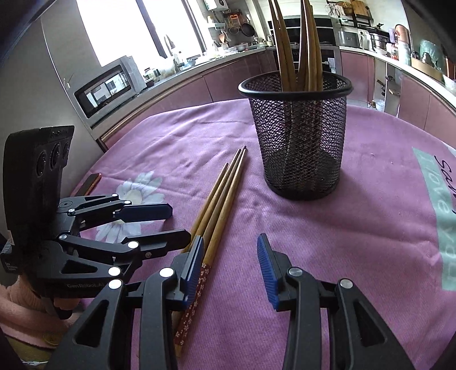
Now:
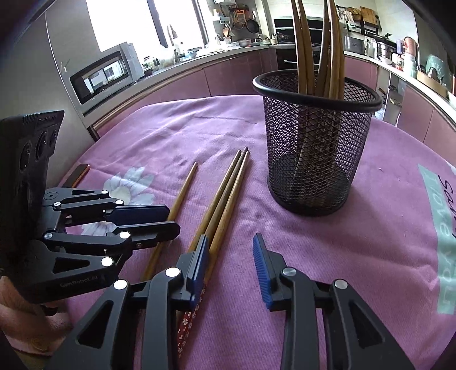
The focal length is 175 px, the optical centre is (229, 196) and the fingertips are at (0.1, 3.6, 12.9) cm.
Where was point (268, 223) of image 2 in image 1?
[264, 209]
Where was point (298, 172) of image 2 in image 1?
[288, 162]
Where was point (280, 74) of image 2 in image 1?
[264, 76]
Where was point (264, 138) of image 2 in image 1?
[256, 136]
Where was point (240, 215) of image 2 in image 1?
[239, 204]
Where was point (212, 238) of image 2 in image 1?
[214, 226]
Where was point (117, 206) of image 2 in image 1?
[124, 205]
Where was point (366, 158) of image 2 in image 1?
[357, 145]
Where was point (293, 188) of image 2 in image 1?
[285, 176]
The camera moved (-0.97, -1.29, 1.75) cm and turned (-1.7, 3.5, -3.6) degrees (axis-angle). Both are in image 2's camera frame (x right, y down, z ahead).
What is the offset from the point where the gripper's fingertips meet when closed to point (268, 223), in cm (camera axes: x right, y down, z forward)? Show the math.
Match in image 1: (264, 209)
Lens distortion: too large to triangulate
Estimated depth ≈ 13.6 cm
Right of the camera = (x - centre x) * depth / focal length = (268 - 229) * 13.6 / 175 = 3.0 cm
Down from the camera = (y - centre y) * depth / focal length = (223 - 196) * 13.6 / 175 = 2.1 cm
Offset = (right, down, depth) - fingertips = (3.0, 2.1, 13.6) - (0.1, 3.6, 12.9) = (2.9, -1.5, 0.7) cm
Between the fingers? maybe
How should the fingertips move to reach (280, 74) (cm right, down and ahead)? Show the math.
Match in image 1: (264, 76)
Lens distortion: large, but it has little effect on this depth
Corrected for the turn = (264, 76) rotated by (1.7, -3.5, 3.6) degrees = (261, 72)
Parallax in x = 261 - 280 = -19 px
Pixels from centre = 261 - 229 = 32 px
Depth = (focal length * move right - pixels from centre * move ahead) / parallax = (175 * (-0.97) - 32 * 1.75) / (-19) = (-169.75 - 56) / (-19) = -225.75 / (-19) = 11.9 cm
Right of the camera ≈ 4.4 cm
Down from the camera ≈ -10.6 cm
Offset = (right, down, depth) - fingertips = (4.4, -10.6, 11.9) - (0.1, 3.6, 12.9) = (4.3, -14.2, -1.0) cm
Between the fingers? no
